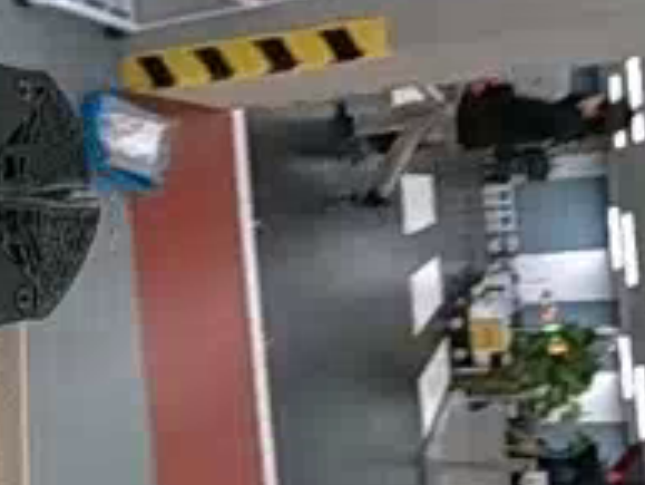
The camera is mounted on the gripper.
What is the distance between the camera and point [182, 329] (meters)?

2.460 meters.

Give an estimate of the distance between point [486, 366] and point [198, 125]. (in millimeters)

6580 millimeters.

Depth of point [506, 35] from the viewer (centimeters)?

184.2 centimeters.

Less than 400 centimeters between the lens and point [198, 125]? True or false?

True.

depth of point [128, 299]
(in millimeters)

2153 millimeters.

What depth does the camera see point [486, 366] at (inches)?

335.2 inches.

